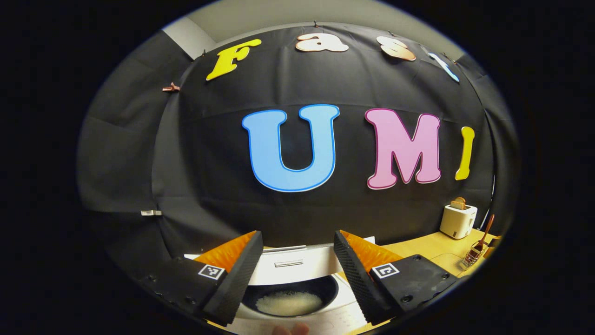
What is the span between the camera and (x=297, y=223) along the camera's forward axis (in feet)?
1.69

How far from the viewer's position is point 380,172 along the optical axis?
1.437 feet

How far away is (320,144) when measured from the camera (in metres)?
0.45

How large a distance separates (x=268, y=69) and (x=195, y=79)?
0.44 meters

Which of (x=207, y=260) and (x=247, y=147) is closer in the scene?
(x=207, y=260)

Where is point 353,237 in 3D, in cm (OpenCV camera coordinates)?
(5.6, 7.4, 12.5)

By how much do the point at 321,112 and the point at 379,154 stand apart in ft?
0.79

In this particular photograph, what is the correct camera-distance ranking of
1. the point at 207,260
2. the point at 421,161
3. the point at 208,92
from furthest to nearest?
1. the point at 208,92
2. the point at 421,161
3. the point at 207,260

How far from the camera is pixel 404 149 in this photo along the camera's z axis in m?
0.41

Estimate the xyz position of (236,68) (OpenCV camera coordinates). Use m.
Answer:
(-0.266, -0.516, 0.466)

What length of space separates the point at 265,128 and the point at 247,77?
0.947ft

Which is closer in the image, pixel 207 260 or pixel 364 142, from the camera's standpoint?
pixel 207 260

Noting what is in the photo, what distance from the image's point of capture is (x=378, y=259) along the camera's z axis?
0.260ft

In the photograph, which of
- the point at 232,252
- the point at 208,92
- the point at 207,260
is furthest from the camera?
the point at 208,92

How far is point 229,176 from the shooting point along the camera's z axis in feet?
1.68

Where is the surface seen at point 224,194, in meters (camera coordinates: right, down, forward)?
(-0.284, 0.100, 0.528)

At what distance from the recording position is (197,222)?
0.53 metres

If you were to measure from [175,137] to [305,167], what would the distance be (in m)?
0.64

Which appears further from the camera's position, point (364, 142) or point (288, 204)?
point (288, 204)

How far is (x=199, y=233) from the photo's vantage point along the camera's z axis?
0.53 metres

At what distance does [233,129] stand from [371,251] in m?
0.55

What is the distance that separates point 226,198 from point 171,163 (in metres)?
0.34

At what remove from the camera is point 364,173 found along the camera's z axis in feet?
1.47
